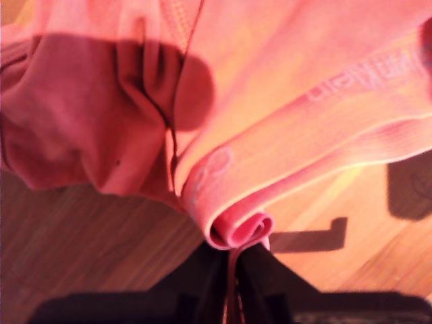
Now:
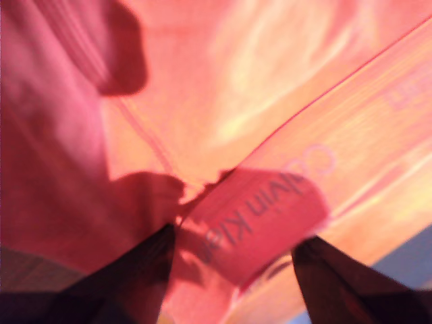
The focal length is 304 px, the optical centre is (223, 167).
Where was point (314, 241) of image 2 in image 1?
on the gripper
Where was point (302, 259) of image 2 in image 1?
on the gripper
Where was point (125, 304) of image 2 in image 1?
on the gripper
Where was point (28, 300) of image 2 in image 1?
on the gripper
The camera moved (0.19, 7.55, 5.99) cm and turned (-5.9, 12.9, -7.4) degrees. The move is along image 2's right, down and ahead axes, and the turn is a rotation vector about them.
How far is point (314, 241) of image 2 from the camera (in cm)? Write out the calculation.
In image 1: it moves with the camera, so can't triangulate
Estimated depth ≈ 10.9 cm
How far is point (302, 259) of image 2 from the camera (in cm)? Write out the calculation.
In image 1: it moves with the camera, so can't triangulate
Estimated depth ≈ 11.4 cm
